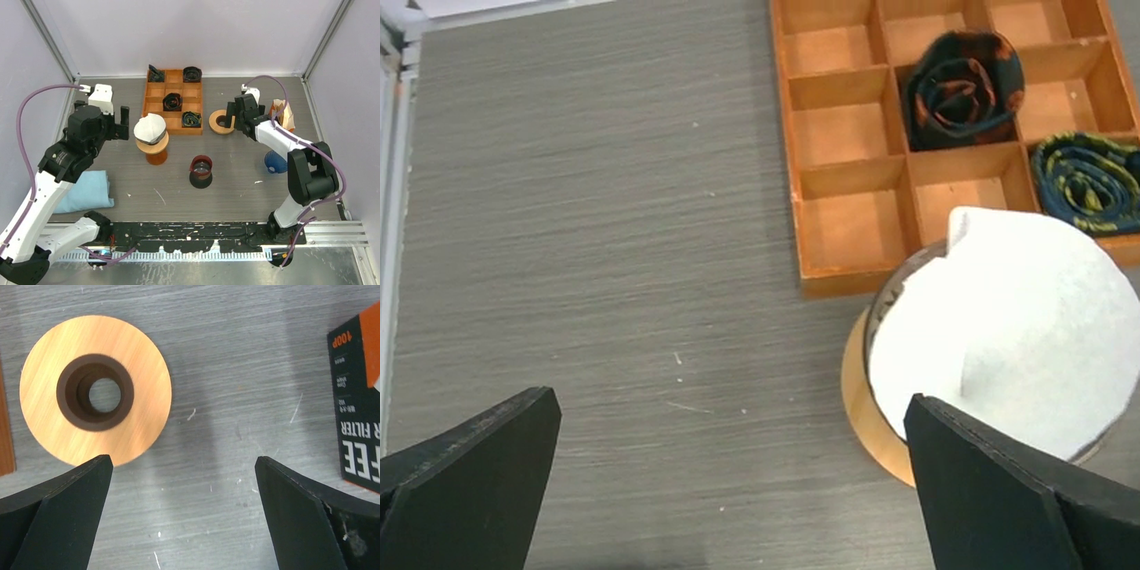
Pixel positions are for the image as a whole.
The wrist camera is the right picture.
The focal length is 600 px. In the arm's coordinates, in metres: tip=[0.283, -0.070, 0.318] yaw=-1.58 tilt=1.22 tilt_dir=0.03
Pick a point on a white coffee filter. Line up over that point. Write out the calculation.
White coffee filter: at (1009, 348)
Spot straight below the gripper: (774, 500)
Error right in the image ~ 0.106 m
Error up in the image ~ 0.044 m
Image right, in the arm's axes = (cos(yaw), sin(yaw)) = (cos(-1.58), sin(-1.58)) = (-0.009, -1.000)
Image up, in the arm's axes = (-sin(yaw), cos(yaw)) = (1.000, -0.009)
Move = error right * image right + error up * image up = 0.106 * (-0.009, -1.000) + 0.044 * (1.000, -0.009) = (0.043, -0.106) m
Goal = tip + move = (0.283, -0.070) + (0.043, -0.106) = (0.326, -0.176) m
Length of the move = sqrt(0.043**2 + (-0.106)**2) = 0.114 m
Lined up before the move (within 0.02 m)? 0.114 >= 0.02, so no
